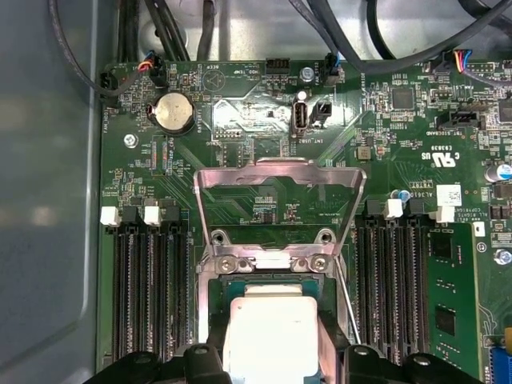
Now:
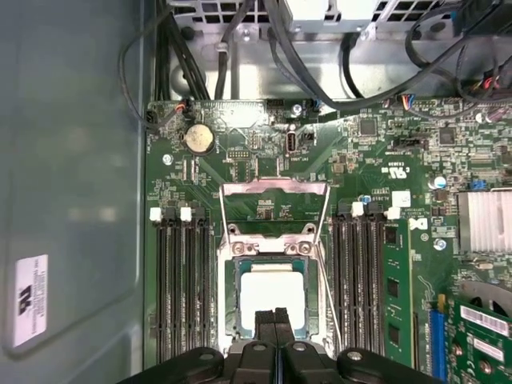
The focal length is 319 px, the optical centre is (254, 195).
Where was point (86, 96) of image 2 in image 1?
out of view
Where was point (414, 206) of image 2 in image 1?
[466, 205]
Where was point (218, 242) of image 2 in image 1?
[199, 255]
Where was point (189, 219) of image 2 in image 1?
[156, 223]
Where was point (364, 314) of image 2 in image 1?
[401, 355]
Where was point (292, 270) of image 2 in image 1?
[301, 293]
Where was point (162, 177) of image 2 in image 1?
[123, 165]
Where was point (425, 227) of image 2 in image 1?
[482, 234]
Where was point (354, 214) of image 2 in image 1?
[390, 216]
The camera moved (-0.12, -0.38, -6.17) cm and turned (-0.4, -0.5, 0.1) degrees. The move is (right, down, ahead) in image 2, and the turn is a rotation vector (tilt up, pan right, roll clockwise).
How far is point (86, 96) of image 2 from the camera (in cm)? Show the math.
Match in image 1: out of view, so can't triangulate
Depth ~ 15.6 cm
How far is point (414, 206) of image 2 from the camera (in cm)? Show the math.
Match in image 1: (466, 205)
Lens distortion: small
Corrected for the turn = (466, 205) rotated by (0.4, 0.5, -0.1) degrees = (470, 202)
Parallax in x = 470 - 414 = 56 px
Pixels from centre = 470 - 254 = 216 px
Depth = (focal length * move right - pixels from centre * move ahead) / parallax = (319 * (-0.12) - 216 * (-6.17)) / 56 = (-38.28 - (-1332.72)) / 56 = 1294.44 / 56 = 23.1 cm
